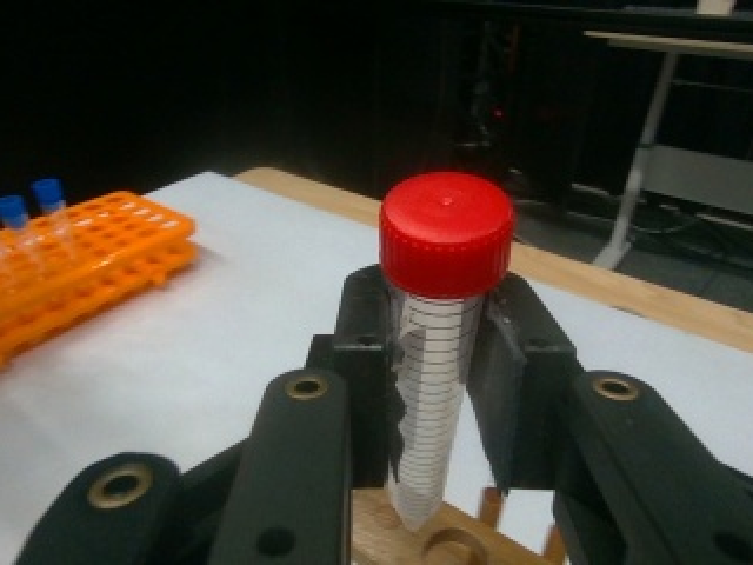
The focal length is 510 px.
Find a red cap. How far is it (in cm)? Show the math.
Location: (445, 208)
Opposite edges: (382, 235), (511, 235)
Apparent span = 511 − 382 = 129 px
Actual span ≈ 2.0 cm
Distance from the camera = focal length × actual span / apparent span = 510 × 2.0 / 129 = 7.9 cm
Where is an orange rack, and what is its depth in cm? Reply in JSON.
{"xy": [27, 288], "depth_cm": 37.4}
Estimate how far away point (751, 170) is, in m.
1.460
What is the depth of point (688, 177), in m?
1.559
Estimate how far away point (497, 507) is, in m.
0.208
